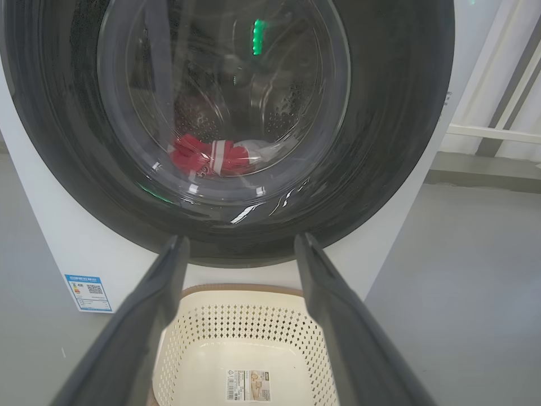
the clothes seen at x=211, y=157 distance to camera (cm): 46.5
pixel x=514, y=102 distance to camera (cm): 133.1
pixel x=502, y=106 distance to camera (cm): 135.7
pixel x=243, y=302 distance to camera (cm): 52.1
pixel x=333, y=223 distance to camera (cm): 38.6
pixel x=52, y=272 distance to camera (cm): 62.4
